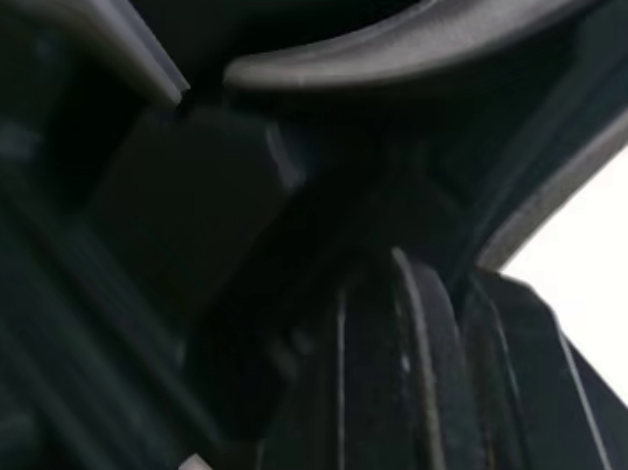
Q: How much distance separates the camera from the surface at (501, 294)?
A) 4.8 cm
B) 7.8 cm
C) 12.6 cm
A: B)
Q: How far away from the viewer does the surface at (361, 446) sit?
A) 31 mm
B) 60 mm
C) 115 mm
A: B)
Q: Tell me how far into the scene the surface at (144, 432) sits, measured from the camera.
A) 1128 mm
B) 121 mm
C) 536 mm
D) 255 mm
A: B)
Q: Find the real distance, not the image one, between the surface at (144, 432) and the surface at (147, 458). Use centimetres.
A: 0.5 cm
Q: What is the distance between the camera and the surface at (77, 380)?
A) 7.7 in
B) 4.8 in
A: B)
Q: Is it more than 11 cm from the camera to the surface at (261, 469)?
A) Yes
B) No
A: B)
